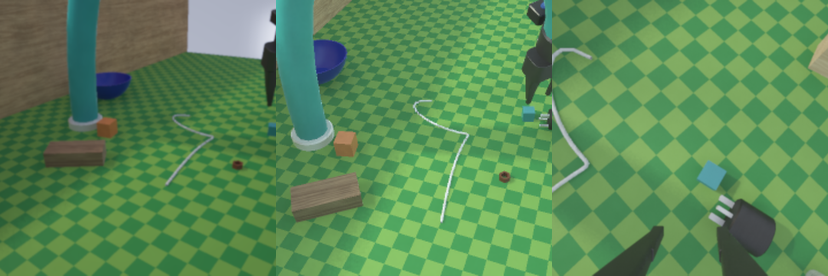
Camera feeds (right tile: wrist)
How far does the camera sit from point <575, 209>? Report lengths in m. 0.236 m
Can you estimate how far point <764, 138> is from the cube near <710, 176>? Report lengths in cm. 9.2 cm
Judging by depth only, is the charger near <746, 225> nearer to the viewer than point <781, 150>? yes
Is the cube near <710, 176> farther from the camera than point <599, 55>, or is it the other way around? point <599, 55>
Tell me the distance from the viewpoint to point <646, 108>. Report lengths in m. 0.269 m
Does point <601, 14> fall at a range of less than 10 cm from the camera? no
